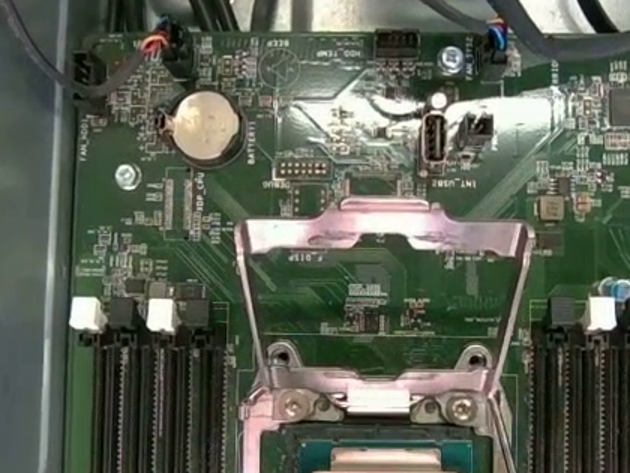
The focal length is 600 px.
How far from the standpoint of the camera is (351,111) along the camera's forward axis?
0.177 metres

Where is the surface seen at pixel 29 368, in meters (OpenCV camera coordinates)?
(-0.076, 0.035, 0.161)

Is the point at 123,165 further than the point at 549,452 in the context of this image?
Yes

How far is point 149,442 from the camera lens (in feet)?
0.554

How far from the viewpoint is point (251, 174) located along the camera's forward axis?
17.7 centimetres

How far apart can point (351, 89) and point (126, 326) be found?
9.2 cm

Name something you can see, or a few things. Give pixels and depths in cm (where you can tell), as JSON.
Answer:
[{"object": "load plate", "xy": [387, 227]}, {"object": "board", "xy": [594, 176], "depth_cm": 16.8}]

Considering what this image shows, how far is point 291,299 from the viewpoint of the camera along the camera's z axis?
17.2 cm

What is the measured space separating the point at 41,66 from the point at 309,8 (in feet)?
0.272

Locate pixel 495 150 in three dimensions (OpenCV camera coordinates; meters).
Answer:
(0.053, -0.025, 0.172)

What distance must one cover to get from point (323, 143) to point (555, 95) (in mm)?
69

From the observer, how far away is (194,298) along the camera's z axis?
159 mm

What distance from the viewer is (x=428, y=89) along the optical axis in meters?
0.175

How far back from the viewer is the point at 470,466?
150mm

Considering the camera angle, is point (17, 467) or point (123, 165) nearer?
point (17, 467)

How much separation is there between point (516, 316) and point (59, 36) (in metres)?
0.153

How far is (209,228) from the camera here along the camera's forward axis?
176 millimetres
